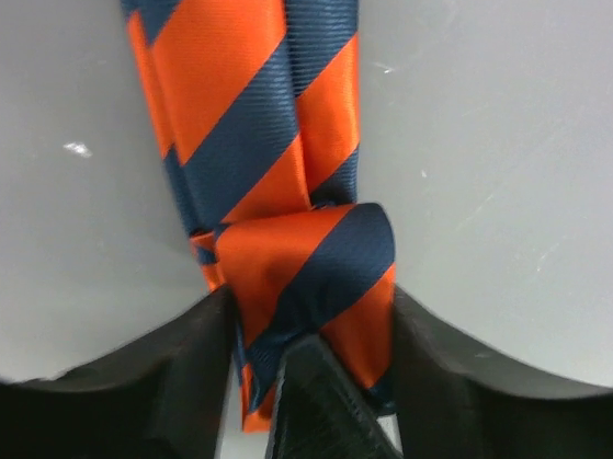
The distance from the camera to the spot at pixel (157, 270) is 15 centimetres.
The spot at pixel (238, 283) sits 12 centimetres from the camera.
Between the spot at pixel (601, 227) and the spot at pixel (452, 35), the one more in the foreground is the spot at pixel (452, 35).
The spot at pixel (452, 35) lies at a distance from the spot at pixel (536, 155) of about 5 centimetres.
The distance separating the spot at pixel (362, 138) and the spot at pixel (202, 10) is roughly 6 centimetres.
Measured from the camera, the closer of the spot at pixel (536, 155) and the spot at pixel (202, 10) is the spot at pixel (202, 10).
